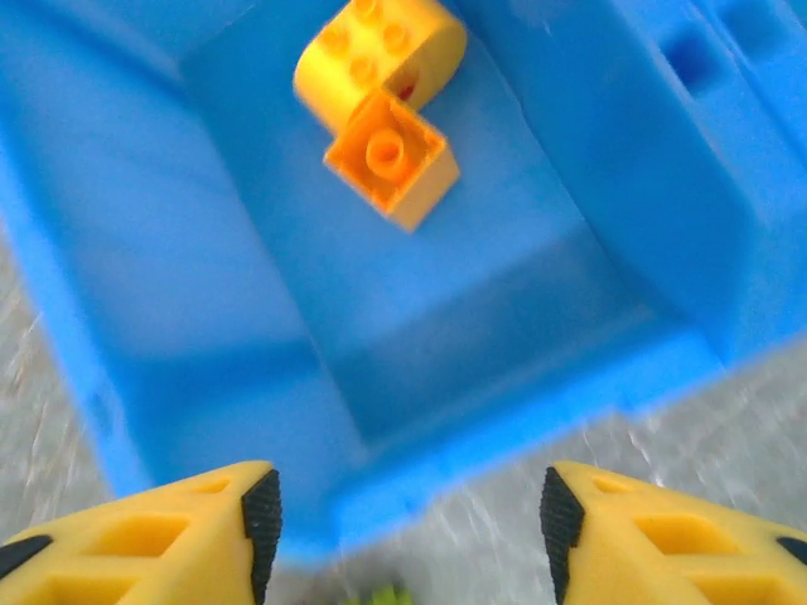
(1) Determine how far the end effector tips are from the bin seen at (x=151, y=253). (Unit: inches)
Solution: 4.4 inches
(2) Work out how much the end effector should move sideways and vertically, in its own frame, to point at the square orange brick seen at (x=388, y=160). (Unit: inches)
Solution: 0.3 inches to the left / 1.6 inches up
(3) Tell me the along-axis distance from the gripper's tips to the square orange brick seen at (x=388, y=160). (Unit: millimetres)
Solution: 110 millimetres
